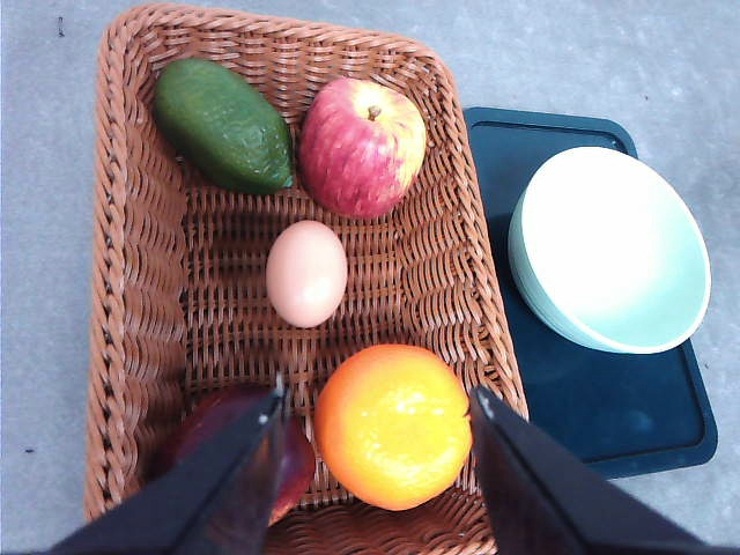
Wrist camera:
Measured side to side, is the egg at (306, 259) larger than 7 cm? No.
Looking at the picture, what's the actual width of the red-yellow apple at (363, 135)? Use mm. 66 mm.
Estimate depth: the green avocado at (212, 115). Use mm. 269 mm.
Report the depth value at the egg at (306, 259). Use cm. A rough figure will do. 27 cm.
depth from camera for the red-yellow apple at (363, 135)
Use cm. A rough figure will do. 27 cm.
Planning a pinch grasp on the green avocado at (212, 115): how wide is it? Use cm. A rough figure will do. 5 cm.
